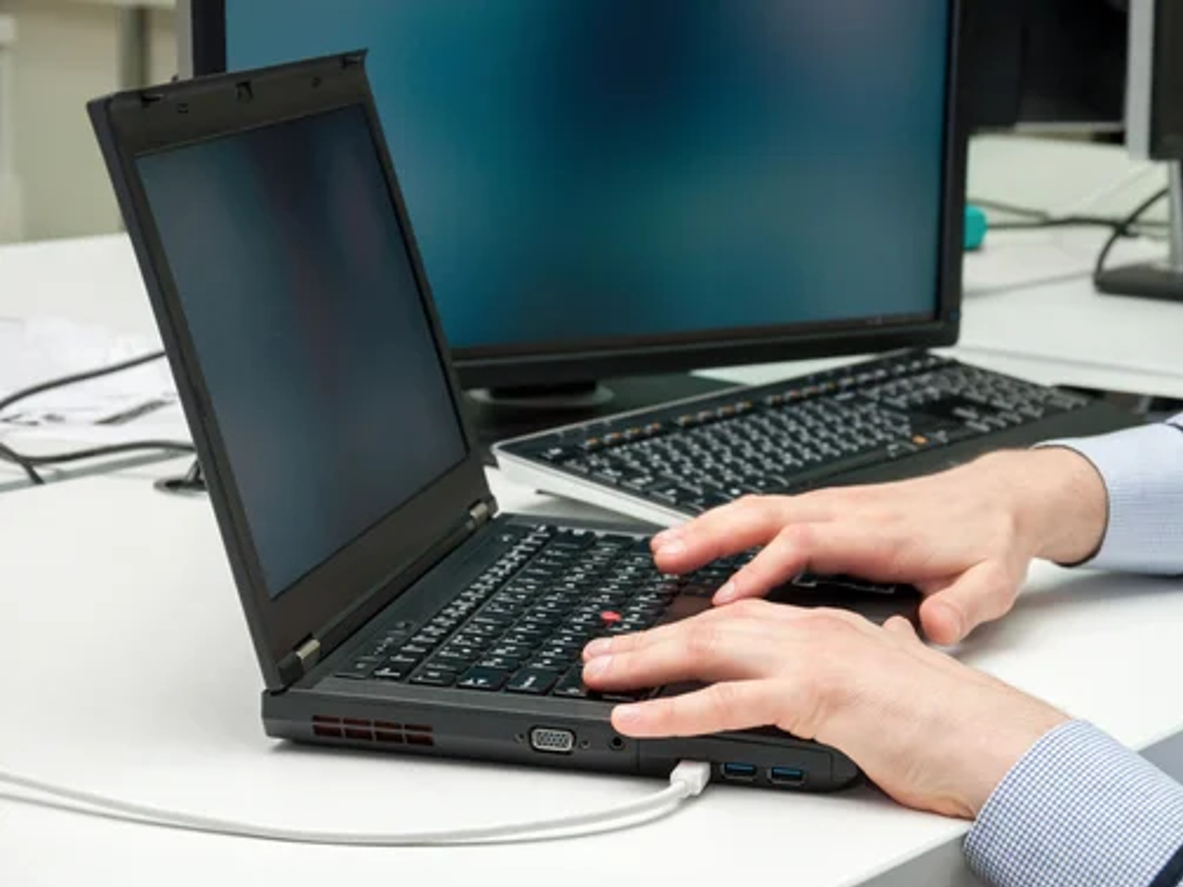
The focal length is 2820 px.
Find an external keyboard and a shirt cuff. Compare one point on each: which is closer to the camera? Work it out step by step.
External keyboard: at (793, 431), depth ≈ 169.8 cm
Shirt cuff: at (1153, 499), depth ≈ 154.1 cm
Comparison: 154.1 < 169.8
Closer to the camera: shirt cuff
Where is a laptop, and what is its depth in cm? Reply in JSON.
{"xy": [379, 455], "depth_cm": 142.2}
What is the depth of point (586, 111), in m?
1.779
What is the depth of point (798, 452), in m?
1.660
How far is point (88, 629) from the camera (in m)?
1.407
